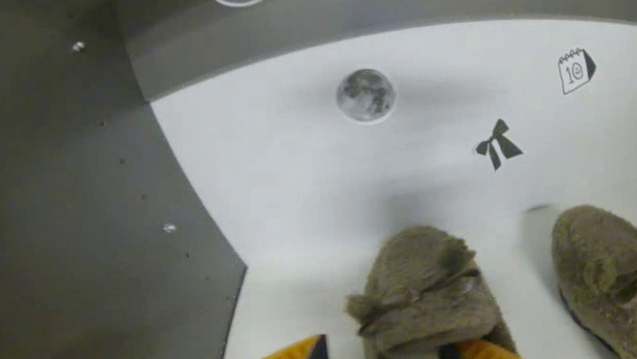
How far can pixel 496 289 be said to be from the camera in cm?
20.3

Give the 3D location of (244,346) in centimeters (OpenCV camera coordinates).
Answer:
(-7.1, 16.0, 22.4)

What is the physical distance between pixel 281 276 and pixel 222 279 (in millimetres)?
59

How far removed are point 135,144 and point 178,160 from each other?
50 mm

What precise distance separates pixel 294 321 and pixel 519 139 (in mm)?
258

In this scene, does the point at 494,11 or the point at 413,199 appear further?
the point at 413,199

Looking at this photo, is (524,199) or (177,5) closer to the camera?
(177,5)

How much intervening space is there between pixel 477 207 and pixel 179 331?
0.898 feet

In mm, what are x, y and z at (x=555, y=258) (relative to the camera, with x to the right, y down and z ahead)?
(174, 69, 171)

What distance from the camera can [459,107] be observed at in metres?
0.200

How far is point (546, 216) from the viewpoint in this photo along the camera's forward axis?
23.9 centimetres

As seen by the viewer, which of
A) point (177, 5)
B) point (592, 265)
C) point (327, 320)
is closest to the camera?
point (592, 265)

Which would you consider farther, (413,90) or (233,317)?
(233,317)

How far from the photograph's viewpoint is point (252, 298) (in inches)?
10.58

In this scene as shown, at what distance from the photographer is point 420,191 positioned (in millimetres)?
243

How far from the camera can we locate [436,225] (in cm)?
26.2

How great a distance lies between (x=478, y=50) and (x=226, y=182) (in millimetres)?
224

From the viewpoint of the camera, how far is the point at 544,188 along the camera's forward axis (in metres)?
0.233

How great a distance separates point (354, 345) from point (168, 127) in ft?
0.779

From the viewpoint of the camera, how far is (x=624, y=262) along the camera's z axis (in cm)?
10.5

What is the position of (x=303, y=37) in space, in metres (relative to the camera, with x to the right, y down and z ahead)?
(-0.013, -0.104, 0.180)

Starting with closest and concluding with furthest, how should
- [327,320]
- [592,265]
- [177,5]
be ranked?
[592,265] → [177,5] → [327,320]

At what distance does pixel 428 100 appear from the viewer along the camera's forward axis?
0.199 m
